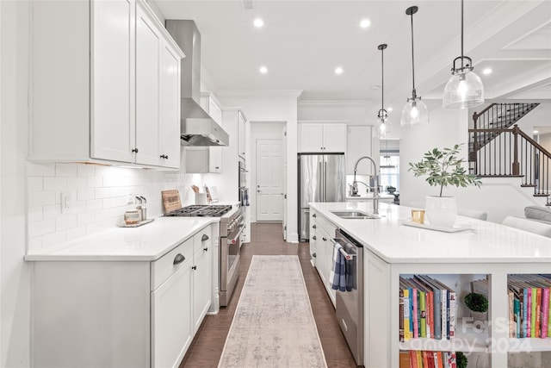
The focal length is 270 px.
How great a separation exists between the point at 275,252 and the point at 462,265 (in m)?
3.62

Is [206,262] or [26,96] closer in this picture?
[26,96]

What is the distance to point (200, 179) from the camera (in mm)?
4164

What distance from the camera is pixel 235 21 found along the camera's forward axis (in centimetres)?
312

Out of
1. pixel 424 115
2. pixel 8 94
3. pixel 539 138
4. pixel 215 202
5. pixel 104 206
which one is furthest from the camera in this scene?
pixel 539 138

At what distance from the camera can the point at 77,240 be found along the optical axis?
5.32ft

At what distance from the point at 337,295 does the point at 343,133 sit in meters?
4.07

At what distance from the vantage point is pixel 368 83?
516 cm

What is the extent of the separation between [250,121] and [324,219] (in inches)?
127

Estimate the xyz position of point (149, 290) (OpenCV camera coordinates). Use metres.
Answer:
(-0.63, 0.53, 1.34)

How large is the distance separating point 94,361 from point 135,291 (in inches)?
15.1

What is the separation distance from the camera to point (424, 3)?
2793 mm

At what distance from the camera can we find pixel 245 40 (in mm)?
3521

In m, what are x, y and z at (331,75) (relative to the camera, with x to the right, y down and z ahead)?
(1.00, -1.92, 4.75)

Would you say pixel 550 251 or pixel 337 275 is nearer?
pixel 550 251

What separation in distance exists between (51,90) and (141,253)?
36.2 inches

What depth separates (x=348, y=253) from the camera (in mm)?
1836

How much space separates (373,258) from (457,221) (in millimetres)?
1318

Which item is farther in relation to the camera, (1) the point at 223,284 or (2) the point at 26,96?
(1) the point at 223,284

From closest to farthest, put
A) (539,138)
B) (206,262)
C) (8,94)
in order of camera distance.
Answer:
(8,94) → (206,262) → (539,138)

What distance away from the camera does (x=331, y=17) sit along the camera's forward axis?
120 inches

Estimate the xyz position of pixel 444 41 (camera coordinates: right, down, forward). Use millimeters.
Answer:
(2254, -1892, 3578)

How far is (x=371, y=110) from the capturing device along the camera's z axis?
698 centimetres
